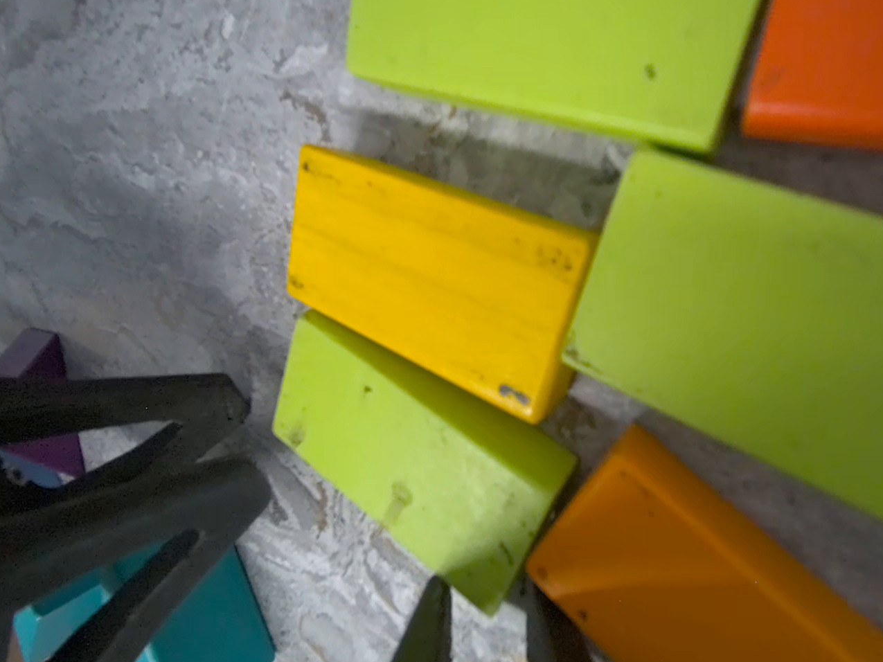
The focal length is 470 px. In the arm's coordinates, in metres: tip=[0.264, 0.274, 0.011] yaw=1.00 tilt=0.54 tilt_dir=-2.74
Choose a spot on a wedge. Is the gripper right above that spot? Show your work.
Wedge: pixel (713, 606)
Going straight down, the gripper lands at: (497, 601)
Offset right in the image ≈ 0.038 m
Offset up in the image ≈ 0.020 m
Image right, in the arm's axes = (cos(yaw), sin(yaw)) = (cos(1.00), sin(1.00)) = (0.540, 0.841)
Image up, in the arm's axes = (-sin(yaw), cos(yaw)) = (-0.841, 0.540)
Move = offset right × image right + offset up × image up = 0.038 × (0.540, 0.841) + 0.020 × (-0.841, 0.540) = (0.004, 0.043) m
Target = tip + move = (0.264, 0.274) + (0.004, 0.043) = (0.268, 0.317) m
Distance to move = √(0.004² + 0.043²) = 0.043 m
Lined up (within 0.02 m)? 0.043 ≥ 0.02, so no
